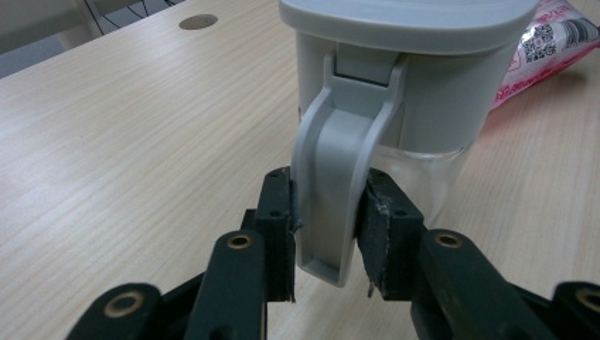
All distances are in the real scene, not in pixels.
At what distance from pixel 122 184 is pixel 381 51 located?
0.594 ft

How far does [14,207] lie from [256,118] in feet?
0.54

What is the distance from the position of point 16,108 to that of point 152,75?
0.12 metres

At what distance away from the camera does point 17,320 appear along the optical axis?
0.460 ft

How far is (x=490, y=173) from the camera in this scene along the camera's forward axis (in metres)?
0.18

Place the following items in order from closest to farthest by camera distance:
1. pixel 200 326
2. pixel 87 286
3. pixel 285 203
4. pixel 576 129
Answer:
pixel 200 326, pixel 285 203, pixel 87 286, pixel 576 129

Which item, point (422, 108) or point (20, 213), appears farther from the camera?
point (20, 213)

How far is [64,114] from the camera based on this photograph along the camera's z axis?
257 mm

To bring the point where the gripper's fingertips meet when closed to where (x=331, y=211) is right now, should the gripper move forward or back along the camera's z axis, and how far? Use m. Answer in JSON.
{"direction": "back", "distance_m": 0.028}

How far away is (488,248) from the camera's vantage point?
0.15 m

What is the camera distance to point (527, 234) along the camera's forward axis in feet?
0.51

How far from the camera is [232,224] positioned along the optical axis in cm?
17.0

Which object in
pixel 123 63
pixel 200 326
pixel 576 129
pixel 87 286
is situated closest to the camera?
pixel 200 326

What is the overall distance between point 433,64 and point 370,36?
2.0cm

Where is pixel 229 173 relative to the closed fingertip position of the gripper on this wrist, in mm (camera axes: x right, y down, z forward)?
(-55, -4, 84)

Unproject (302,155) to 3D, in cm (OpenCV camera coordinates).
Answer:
(0.1, -0.4, 7.7)

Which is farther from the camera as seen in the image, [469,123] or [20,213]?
[20,213]

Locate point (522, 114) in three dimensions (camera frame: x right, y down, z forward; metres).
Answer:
(0.164, -0.040, 0.222)

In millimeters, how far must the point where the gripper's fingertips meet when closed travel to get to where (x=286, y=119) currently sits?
128

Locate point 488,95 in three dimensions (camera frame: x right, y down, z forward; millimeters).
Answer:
(61, -23, 97)

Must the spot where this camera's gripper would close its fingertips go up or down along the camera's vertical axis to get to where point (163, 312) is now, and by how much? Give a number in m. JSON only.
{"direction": "down", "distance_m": 0.022}

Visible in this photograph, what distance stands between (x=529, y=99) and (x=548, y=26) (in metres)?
0.05

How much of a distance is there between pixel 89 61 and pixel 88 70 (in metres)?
0.02

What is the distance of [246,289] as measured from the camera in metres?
0.06

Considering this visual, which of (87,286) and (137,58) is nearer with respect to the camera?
(87,286)

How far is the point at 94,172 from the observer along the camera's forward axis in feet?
0.67

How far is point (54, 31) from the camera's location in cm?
122.0
